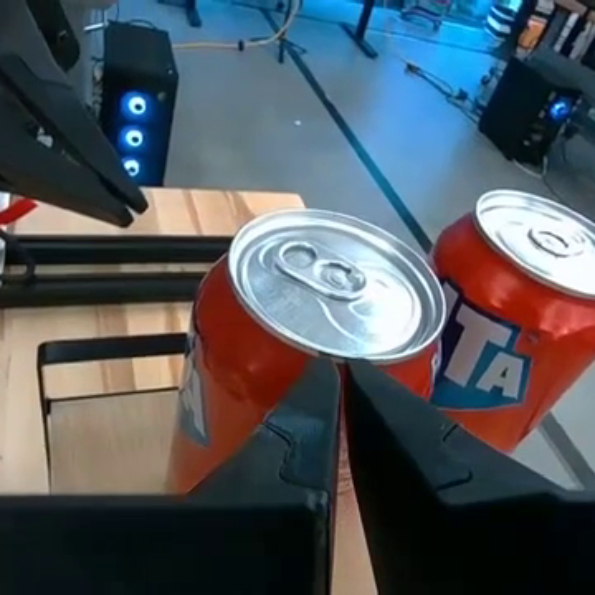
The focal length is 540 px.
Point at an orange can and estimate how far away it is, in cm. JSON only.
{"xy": [533, 270], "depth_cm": 15.6}
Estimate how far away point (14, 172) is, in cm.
14.2
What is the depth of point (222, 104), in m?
2.837
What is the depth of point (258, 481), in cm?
6.1
